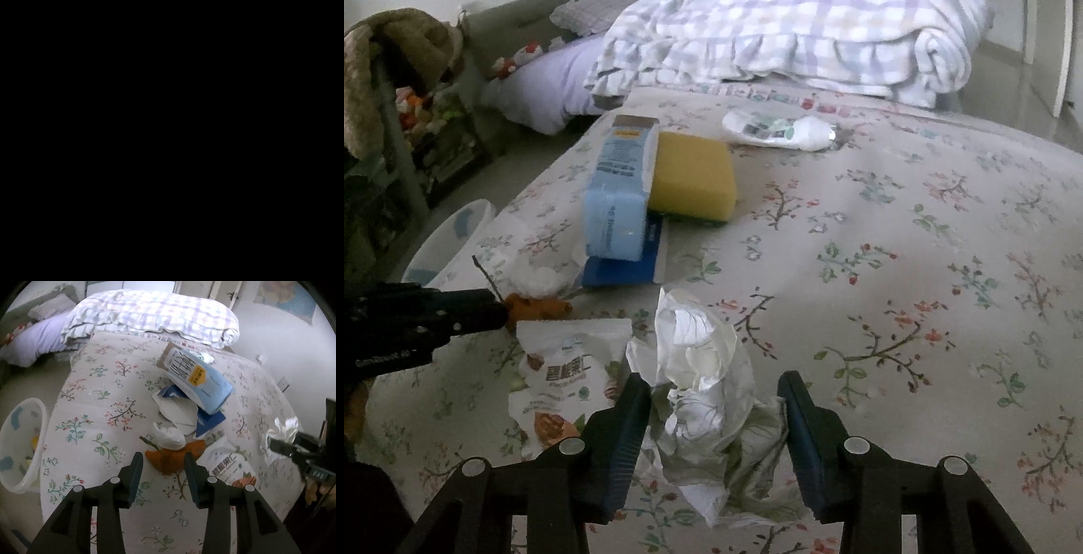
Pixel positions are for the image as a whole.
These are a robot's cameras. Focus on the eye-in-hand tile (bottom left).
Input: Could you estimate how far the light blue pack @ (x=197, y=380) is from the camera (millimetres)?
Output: 162 mm.
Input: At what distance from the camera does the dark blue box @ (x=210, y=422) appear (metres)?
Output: 0.17 m.
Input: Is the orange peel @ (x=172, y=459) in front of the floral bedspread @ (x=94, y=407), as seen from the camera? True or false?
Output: True.
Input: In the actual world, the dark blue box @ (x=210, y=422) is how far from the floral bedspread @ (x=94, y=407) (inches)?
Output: 6 in.
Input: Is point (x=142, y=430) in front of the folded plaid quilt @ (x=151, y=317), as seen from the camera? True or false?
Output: True.
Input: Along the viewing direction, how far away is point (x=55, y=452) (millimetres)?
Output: 117 mm.
